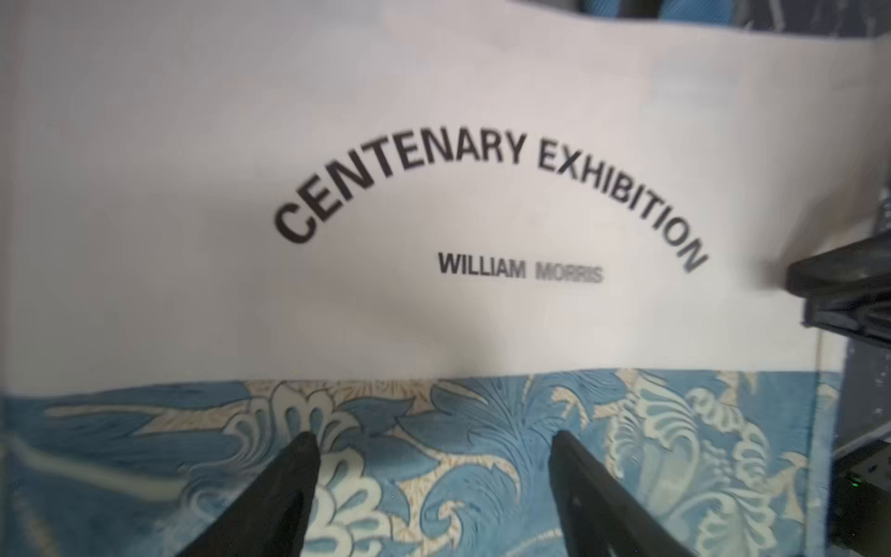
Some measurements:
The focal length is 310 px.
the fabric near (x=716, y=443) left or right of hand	right
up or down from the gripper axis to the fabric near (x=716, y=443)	down
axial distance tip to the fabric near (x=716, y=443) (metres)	0.042
